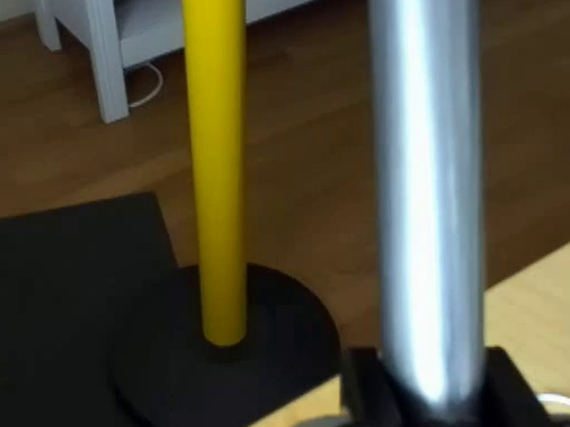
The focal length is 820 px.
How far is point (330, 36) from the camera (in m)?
1.84
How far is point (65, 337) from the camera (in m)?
1.29
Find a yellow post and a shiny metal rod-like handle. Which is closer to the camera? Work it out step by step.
Yellow post: pixel (216, 117), depth ≈ 88.2 cm
Shiny metal rod-like handle: pixel (428, 140), depth ≈ 13.9 cm
Compare the depths: 13.9 < 88.2
Closer to the camera: shiny metal rod-like handle
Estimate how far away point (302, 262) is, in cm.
139.9
